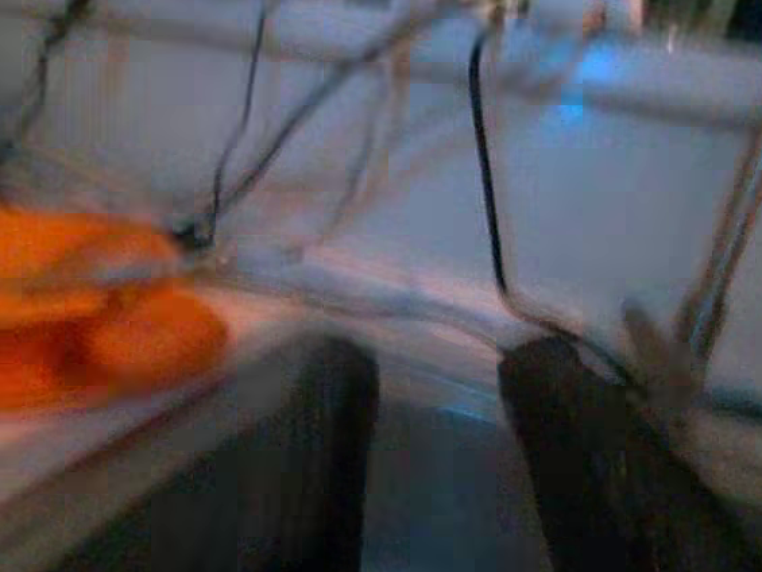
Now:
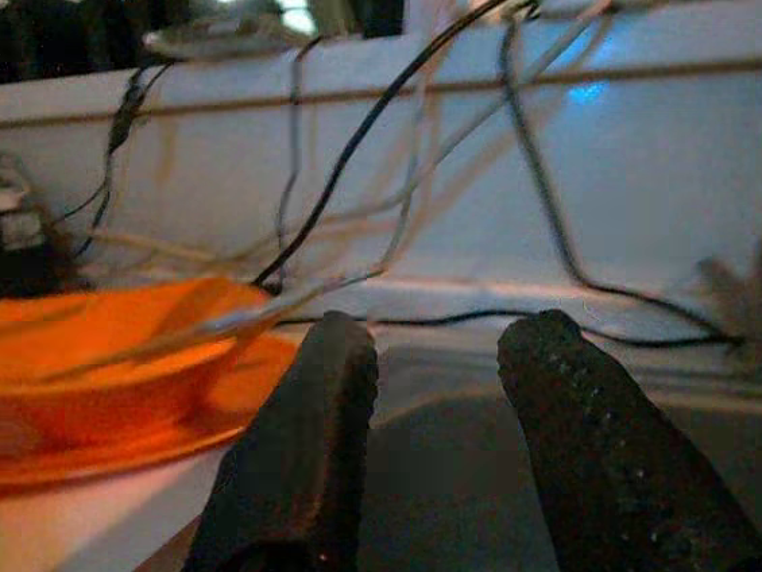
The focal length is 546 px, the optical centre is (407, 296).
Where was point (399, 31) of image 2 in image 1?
out of view
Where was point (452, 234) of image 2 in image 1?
[394, 222]
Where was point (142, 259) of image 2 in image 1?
[68, 177]
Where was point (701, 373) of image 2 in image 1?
hidden
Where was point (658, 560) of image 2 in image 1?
on the gripper
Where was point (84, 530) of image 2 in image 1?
out of view
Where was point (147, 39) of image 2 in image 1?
out of view
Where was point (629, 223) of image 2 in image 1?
[568, 250]
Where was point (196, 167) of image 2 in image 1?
[141, 92]
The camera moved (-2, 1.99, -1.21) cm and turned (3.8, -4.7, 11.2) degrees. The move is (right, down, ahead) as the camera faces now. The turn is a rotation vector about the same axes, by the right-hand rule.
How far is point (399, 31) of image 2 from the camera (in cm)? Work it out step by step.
In image 1: out of view, so can't triangulate
Estimated depth ≈ 46.3 cm
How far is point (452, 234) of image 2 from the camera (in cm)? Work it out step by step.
In image 1: (394, 222)
Lens distortion: small
Corrected for the turn = (394, 222) rotated by (-3.8, 4.7, -11.2) degrees = (428, 258)
Shift in x = 428 - 452 = -24 px
Pixels from centre = 428 - 407 = 21 px
Depth = (focal length · move right - pixels from centre · move ahead) / shift = (546 · (-2) - 21 · (-1.21)) / (-24) = (-1092 - (-25.41)) / (-24) = -1066.59 / (-24) = 44.4 cm
